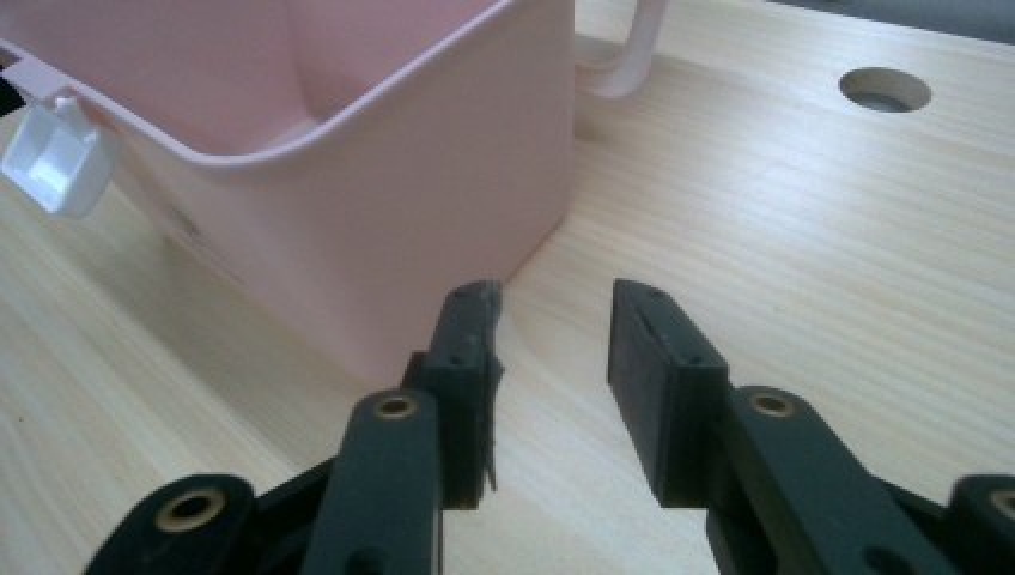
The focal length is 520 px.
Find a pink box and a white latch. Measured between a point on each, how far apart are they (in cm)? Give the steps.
Pink box: pixel (329, 135), depth: about 12.8 cm
White latch: pixel (58, 159), depth: about 16.6 cm
Difference across the image: about 10.1 cm
Depth difference = 16.6 - 12.8 = 3.8 cm
Total distance = sqrt(difference across the image^2 + depth difference^2) = sqrt(10.1^2 + 3.8^2) = 10.8 cm
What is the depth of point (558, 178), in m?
0.248
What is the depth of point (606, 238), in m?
0.268
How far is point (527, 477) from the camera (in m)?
0.199
